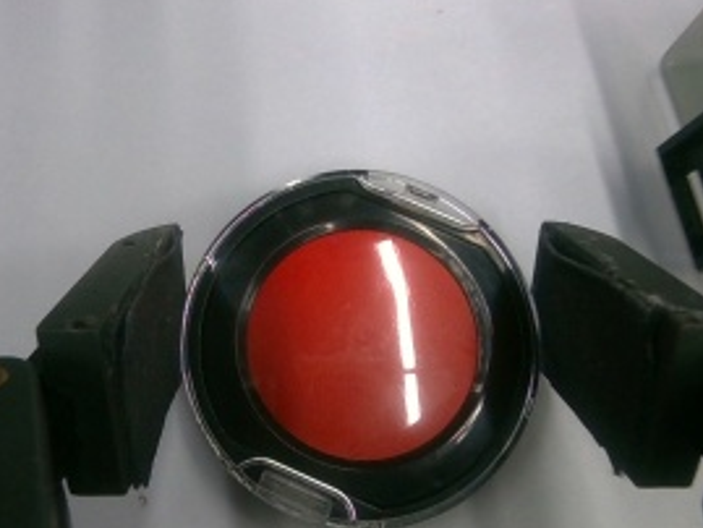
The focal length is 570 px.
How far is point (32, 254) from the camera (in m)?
0.111
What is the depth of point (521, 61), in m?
0.127
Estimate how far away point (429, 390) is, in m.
0.087
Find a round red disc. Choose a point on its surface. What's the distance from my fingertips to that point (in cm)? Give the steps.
Where the fingertips would meet: at (362, 310), depth ≈ 11.2 cm
Round red disc: at (361, 325), depth ≈ 8.9 cm
Forward = object depth - fingertip depth = 8.9 - 11.2 = -2.3 cm
Right of the fingertips ≈ -0.2 cm
Down from the fingertips ≈ 0.1 cm
Total distance = √(forward² + right² + down²) = √((-2.3)² + (-0.2)² + 0.1²) = 2.3 cm
